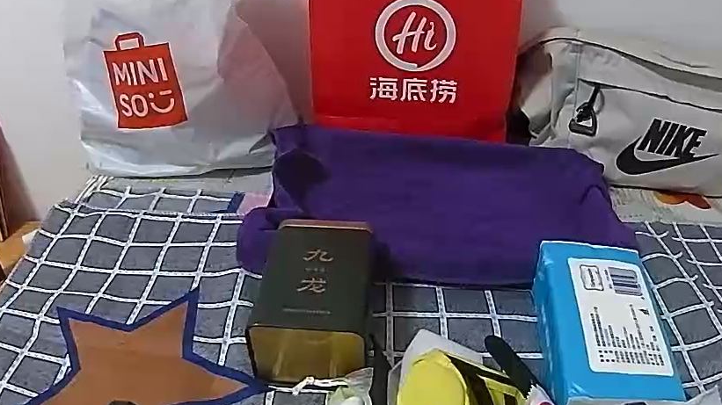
<question>To centre the blue tissue pack, which direction would be counterproductive to pan, left or right?</question>
<answer>left</answer>
<question>If you kept only the pixel columns with index below width / 2, would the blue tissue pack still be visible?</question>
<answer>no</answer>
<question>Suppose the planner mirrors the frame horizontally. Which side, left or right, holds the brown star?</question>
<answer>right</answer>
